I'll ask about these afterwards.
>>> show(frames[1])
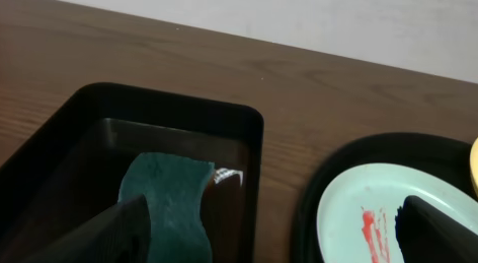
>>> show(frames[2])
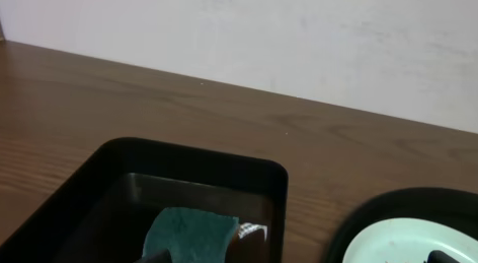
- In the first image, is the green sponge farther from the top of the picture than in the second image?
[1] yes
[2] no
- 2
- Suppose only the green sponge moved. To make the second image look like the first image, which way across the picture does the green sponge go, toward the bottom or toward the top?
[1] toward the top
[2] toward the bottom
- 1
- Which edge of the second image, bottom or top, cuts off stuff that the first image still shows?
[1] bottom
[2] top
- 1
